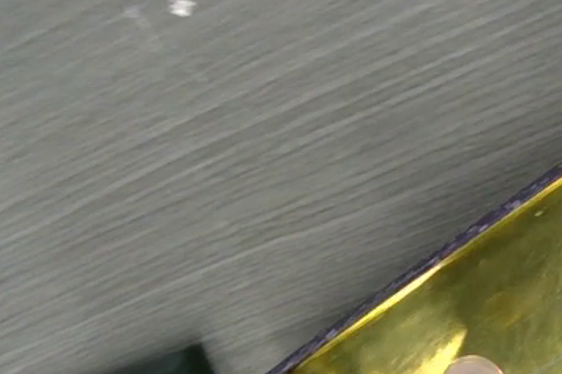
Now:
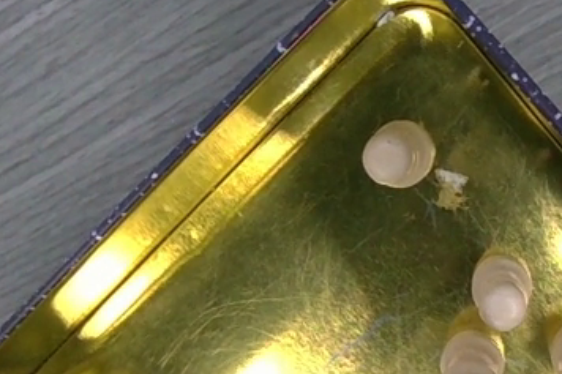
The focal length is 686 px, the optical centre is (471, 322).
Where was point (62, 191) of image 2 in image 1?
[352, 232]
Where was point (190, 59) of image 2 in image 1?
[463, 153]
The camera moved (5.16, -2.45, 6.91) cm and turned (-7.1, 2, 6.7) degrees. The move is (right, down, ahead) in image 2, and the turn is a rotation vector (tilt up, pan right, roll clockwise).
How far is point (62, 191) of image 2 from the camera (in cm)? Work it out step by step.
Match in image 1: (352, 232)
Lens distortion: small
With the camera's turn undone = (352, 232) rotated by (7.1, -2, -6.7) degrees = (309, 159)
Parallax in x = 309 − 62 = 247 px
Pixels from centre = 309 − 471 = -162 px
Depth = (focal length × move right − pixels from centre × move ahead) / parallax = (686 × 5.16 − (-162) × 6.91) / 247 = (3539.76 − (-1119.42)) / 247 = 4659.18 / 247 = 18.9 cm
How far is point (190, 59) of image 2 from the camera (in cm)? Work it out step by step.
Match in image 1: (463, 153)
Lens distortion: small
With the camera's turn undone = (463, 153) rotated by (7.1, -2, -6.7) degrees = (413, 63)
Parallax in x = 413 − 190 = 223 px
Pixels from centre = 413 − 471 = -58 px
Depth = (focal length × move right − pixels from centre × move ahead) / parallax = (686 × 5.16 − (-58) × 6.91) / 223 = (3539.76 − (-400.78)) / 223 = 3940.54 / 223 = 17.7 cm
